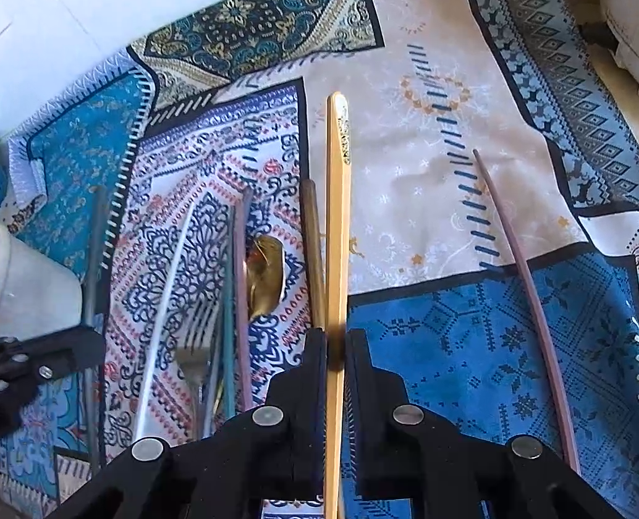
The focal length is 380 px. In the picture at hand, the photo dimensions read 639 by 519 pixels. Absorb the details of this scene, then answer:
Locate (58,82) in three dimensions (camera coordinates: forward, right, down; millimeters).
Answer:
(351, -323, -213)

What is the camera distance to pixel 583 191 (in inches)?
7.61

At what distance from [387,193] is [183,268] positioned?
0.488ft

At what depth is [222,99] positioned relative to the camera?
1.029ft

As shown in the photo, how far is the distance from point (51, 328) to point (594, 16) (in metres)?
0.521

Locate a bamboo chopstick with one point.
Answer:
(339,222)

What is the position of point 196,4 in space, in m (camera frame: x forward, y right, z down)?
(0.297, -0.121, -0.247)

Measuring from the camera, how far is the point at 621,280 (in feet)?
0.560

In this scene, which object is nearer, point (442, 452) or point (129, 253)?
point (442, 452)

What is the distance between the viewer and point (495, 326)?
186 millimetres

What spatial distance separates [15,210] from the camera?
1.202ft

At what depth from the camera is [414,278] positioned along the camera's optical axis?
0.210 metres

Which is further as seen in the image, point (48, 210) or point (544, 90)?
point (48, 210)

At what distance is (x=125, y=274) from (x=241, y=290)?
0.380ft

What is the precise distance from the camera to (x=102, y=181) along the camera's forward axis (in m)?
0.330

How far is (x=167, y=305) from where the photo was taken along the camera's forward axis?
249 mm

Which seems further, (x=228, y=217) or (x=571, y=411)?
(x=228, y=217)
